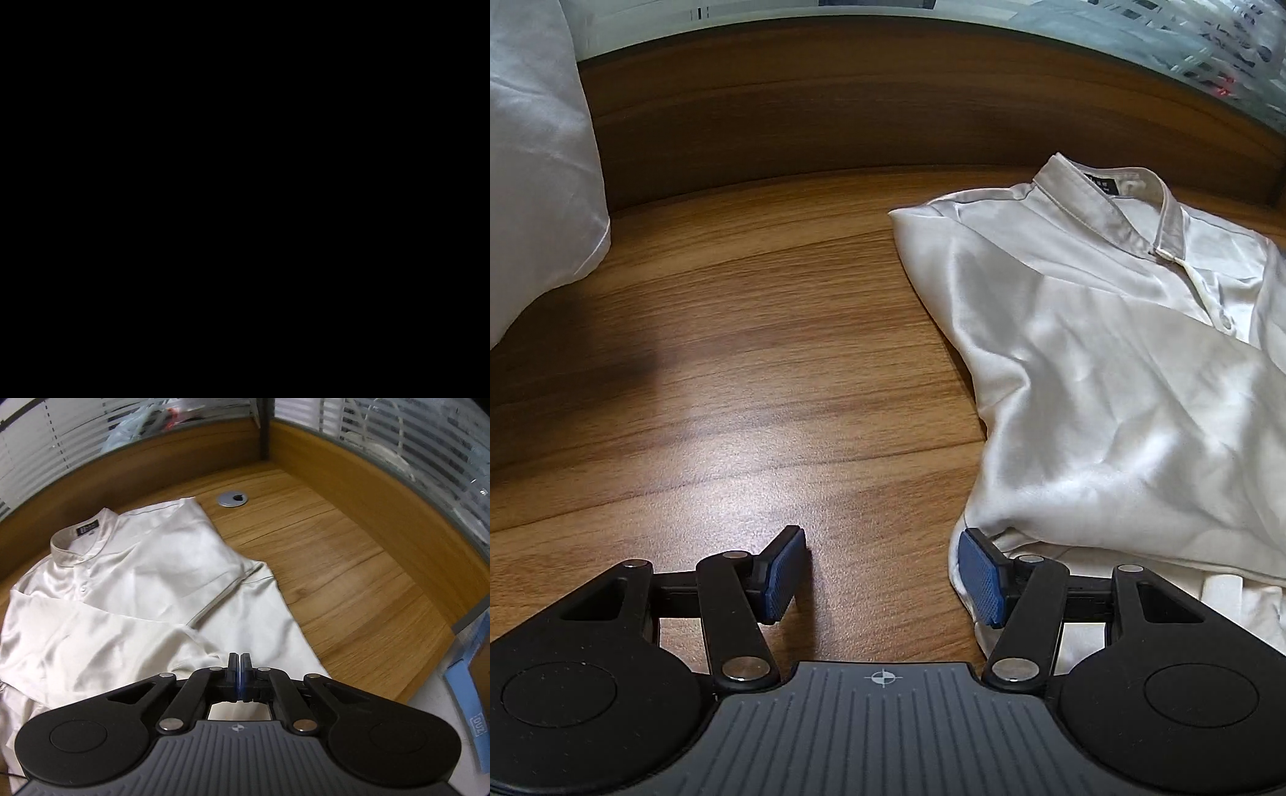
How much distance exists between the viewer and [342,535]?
356 mm

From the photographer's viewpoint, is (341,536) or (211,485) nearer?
(341,536)

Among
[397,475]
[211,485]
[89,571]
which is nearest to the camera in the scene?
[397,475]

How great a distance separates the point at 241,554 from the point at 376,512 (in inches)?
9.85

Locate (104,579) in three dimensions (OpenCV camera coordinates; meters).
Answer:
(-0.211, -0.042, 0.321)

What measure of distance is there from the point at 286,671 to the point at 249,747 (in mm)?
202

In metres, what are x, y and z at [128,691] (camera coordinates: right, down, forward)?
(-0.039, 0.031, 0.072)

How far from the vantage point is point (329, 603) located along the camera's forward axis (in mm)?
287

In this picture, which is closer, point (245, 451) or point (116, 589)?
point (116, 589)

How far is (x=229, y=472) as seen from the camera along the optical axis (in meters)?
0.490

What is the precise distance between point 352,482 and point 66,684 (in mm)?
549

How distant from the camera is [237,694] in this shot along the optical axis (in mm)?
95

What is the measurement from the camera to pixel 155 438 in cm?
37.8

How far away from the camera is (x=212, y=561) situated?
0.316 meters

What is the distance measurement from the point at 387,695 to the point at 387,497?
0.298 metres

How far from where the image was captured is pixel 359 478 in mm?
317

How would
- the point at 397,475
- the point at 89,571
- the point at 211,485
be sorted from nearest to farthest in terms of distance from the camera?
the point at 397,475 → the point at 89,571 → the point at 211,485

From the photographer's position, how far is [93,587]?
0.317 metres

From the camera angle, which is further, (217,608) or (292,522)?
(292,522)

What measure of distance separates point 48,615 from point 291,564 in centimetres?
41.0

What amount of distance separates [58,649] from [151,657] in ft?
0.504

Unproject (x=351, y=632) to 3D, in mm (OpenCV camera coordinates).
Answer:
(145, 35, 263)

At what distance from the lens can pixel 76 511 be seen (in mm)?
399
